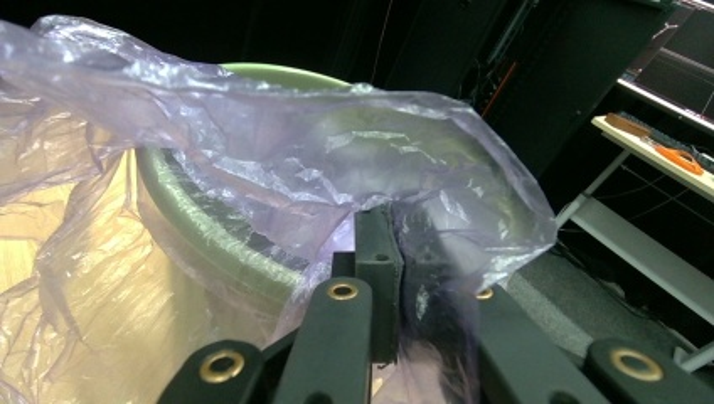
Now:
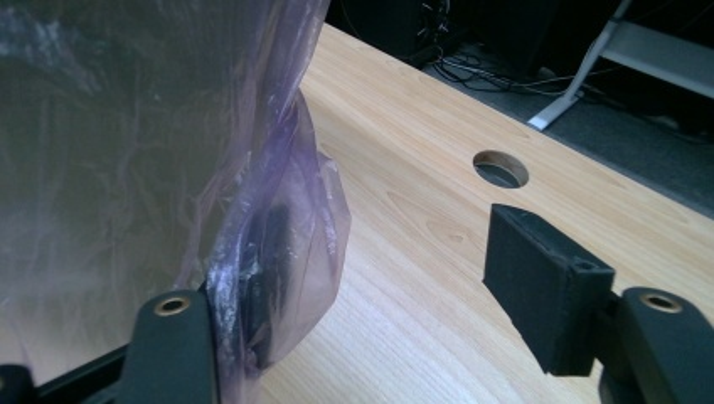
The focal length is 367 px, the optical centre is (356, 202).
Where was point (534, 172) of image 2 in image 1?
hidden
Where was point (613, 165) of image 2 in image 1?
[568, 320]
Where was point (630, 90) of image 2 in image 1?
[589, 252]
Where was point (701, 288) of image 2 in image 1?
out of view
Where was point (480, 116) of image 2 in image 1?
hidden
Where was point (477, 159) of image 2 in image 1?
hidden
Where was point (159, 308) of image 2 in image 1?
on the gripper
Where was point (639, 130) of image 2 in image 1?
[592, 290]
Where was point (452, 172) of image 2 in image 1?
hidden
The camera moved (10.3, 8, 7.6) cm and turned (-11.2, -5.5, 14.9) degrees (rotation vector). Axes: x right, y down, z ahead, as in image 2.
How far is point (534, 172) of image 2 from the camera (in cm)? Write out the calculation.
In image 1: hidden, so can't triangulate
Depth by eye ≈ 32.4 cm
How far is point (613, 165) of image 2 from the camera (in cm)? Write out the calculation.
In image 1: (568, 320)
Lens distortion: small
With the camera's turn undone = (568, 320) rotated by (11.2, 5.5, -14.9) degrees = (626, 186)
Shift in y = 186 - 165 = 21 px
Pixels from centre = 186 - 202 = -16 px
Depth = (focal length * move down - pixels from centre * move ahead) / shift = (367 * 8 - (-16) * 7.6) / 21 = (2936 - (-121.6)) / 21 = 3057.6 / 21 = 145.6 cm
